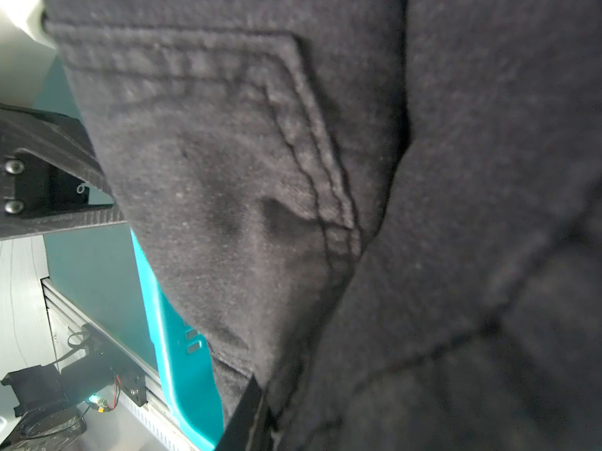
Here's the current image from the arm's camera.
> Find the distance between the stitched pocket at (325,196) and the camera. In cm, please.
around 6.6 cm
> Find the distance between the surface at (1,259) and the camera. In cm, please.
around 55.6 cm
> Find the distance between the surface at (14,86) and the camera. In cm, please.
around 13.0 cm
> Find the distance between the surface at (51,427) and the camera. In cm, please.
around 39.1 cm
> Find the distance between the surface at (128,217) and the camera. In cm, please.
around 7.5 cm
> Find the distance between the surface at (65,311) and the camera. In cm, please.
around 58.1 cm
